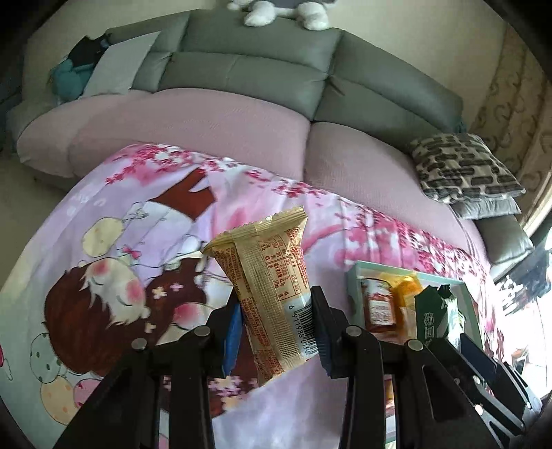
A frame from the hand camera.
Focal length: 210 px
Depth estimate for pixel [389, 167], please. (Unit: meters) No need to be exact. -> about 0.55 m
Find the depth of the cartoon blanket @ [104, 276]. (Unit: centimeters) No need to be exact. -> about 18 cm
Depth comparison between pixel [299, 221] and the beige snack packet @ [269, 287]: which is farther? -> pixel [299, 221]
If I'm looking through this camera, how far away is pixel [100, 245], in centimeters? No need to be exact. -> about 20 cm
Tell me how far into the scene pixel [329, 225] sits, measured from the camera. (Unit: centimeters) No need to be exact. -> about 33 cm
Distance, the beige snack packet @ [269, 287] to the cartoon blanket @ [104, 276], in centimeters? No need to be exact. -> about 21 cm
